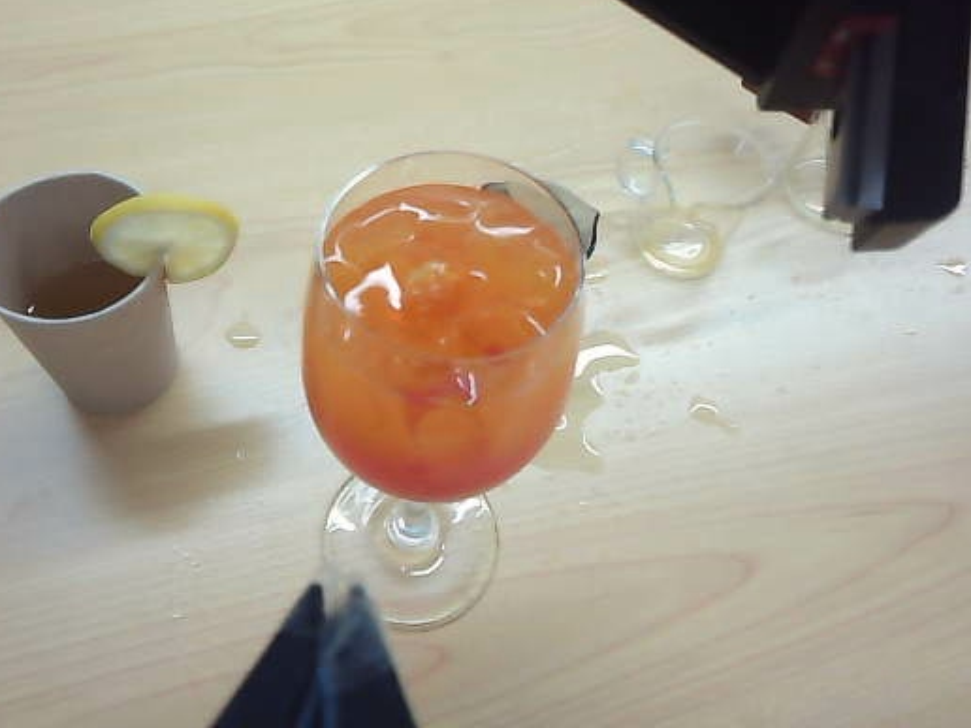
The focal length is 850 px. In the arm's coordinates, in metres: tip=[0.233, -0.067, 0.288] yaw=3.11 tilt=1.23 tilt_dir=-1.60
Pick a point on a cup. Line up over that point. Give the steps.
Cup: at (104, 343)
Going straight down, the gripper lands: below the picture
Gap right in the picture: about -0.113 m
Gap up in the picture: about 0.165 m
Picture right, in the arm's axes = (cos(yaw), sin(yaw)) = (cos(3.11), sin(3.11)) = (-1.000, 0.032)
Picture up, in the arm's axes = (-sin(yaw), cos(yaw)) = (-0.032, -1.000)
Move = gap right * picture right + gap up * picture up = -0.113 * (-1.000, 0.032) + 0.165 * (-0.032, -1.000) = (0.108, -0.169) m
New position = tip + move = (0.233, -0.067) + (0.108, -0.169) = (0.341, -0.236) m
Length of the move = sqrt(0.108^2 + (-0.169)^2) = 0.201 m
Lined up to begin with (within 0.02 m)? 0.201 >= 0.02, so no
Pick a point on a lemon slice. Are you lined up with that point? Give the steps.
Lemon slice: at (187, 234)
Going straight down, the gripper lands: below the picture
Gap right in the picture: about -0.080 m
Gap up in the picture: about 0.194 m
Picture right, in the arm's axes = (cos(yaw), sin(yaw)) = (cos(3.11), sin(3.11)) = (-1.000, 0.032)
Picture up, in the arm's axes = (-sin(yaw), cos(yaw)) = (-0.032, -1.000)
Move = gap right * picture right + gap up * picture up = -0.080 * (-1.000, 0.032) + 0.194 * (-0.032, -1.000) = (0.074, -0.197) m
New position = tip + move = (0.233, -0.067) + (0.074, -0.197) = (0.307, -0.264) m
Length of the move = sqrt(0.074^2 + (-0.197)^2) = 0.210 m
Lined up (within 0.02 m)? 0.210 >= 0.02, so no
